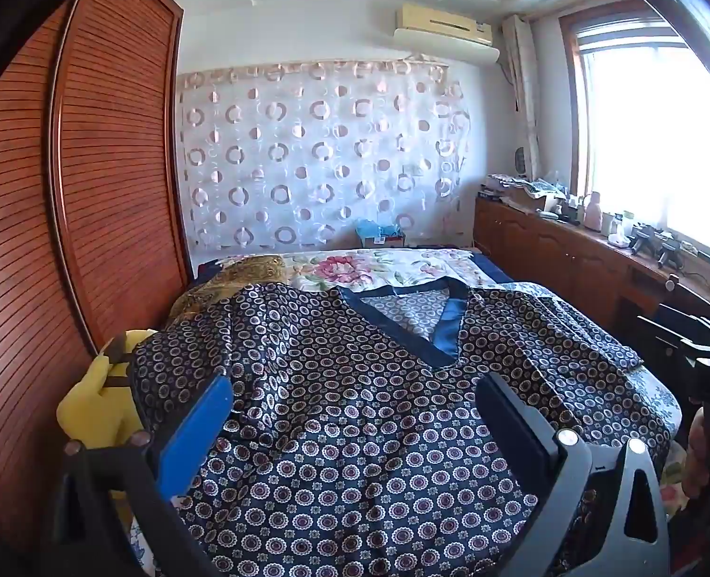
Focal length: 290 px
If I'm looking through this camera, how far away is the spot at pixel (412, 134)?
approximately 194.5 cm
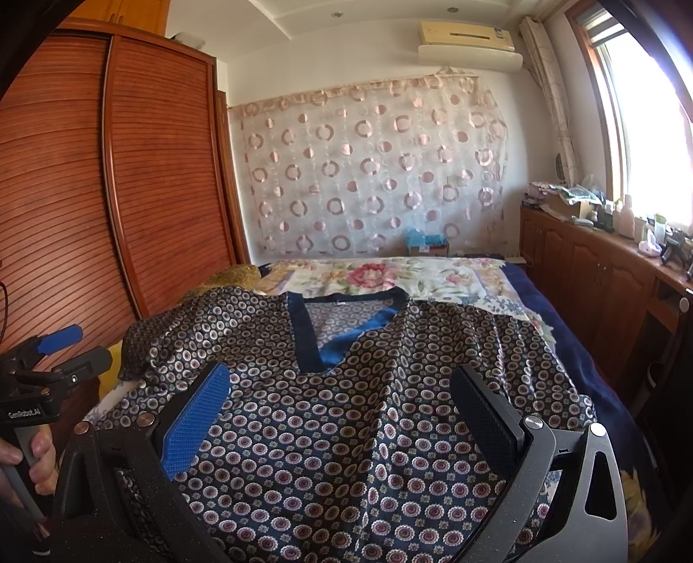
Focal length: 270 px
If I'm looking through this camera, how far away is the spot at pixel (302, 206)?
approximately 218.8 cm
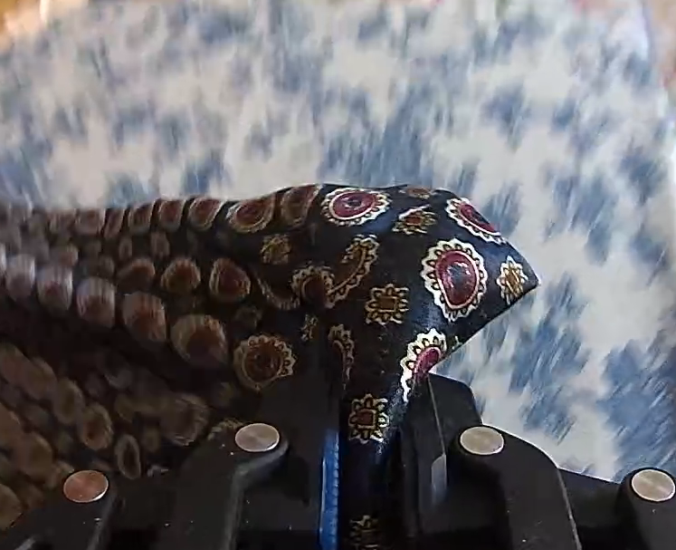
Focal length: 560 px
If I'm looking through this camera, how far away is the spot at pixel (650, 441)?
approximately 16.5 cm
